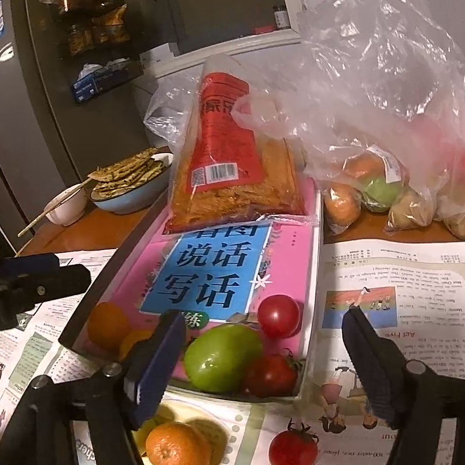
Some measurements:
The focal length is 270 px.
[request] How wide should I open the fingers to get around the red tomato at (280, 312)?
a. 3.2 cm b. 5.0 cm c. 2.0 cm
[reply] a. 3.2 cm
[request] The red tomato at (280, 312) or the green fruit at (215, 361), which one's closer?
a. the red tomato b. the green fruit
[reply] b. the green fruit
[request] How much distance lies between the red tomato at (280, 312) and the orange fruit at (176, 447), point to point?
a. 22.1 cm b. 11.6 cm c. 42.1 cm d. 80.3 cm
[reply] b. 11.6 cm
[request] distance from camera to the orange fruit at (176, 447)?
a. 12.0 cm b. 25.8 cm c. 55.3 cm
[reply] a. 12.0 cm
